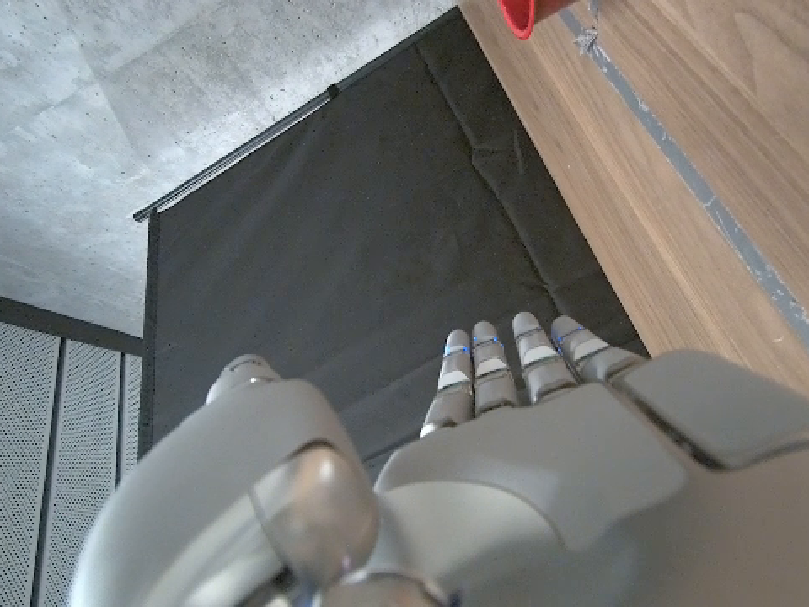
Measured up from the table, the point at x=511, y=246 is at 0.103 m.
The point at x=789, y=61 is 0.000 m above the table.
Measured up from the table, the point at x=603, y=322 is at 0.033 m.
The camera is 0.179 m above the table.
